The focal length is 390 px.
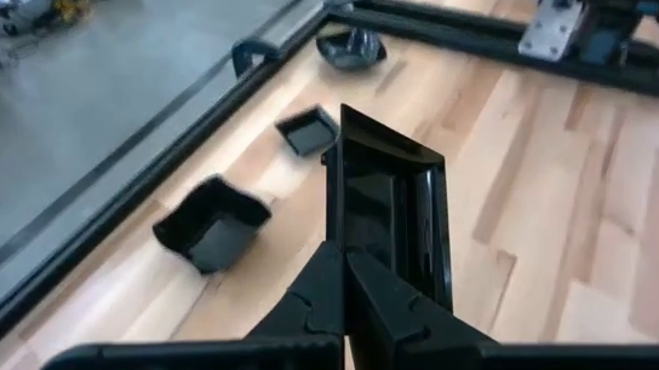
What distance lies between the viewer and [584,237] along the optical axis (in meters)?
0.36

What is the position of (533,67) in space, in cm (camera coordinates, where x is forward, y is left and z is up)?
(51.6, -26.1, 15.1)

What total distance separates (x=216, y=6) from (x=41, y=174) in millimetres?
1546

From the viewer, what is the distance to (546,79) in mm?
505

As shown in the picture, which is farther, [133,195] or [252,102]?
[252,102]

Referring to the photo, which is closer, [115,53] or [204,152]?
[204,152]

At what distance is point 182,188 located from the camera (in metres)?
0.43

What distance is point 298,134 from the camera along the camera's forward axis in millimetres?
462

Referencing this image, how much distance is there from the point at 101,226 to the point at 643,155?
0.56 metres

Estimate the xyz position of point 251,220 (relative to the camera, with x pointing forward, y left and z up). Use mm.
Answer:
(378, 76, -35)

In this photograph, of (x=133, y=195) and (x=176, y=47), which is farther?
(x=176, y=47)

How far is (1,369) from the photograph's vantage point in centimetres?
31.4

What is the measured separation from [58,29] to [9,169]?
51.49 inches

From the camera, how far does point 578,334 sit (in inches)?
12.17

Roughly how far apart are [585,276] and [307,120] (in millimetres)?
319

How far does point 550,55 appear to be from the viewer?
499 millimetres

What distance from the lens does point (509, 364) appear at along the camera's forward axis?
36 mm

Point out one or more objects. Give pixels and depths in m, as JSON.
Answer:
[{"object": "wavy plate", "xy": [215, 224], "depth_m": 0.392}]
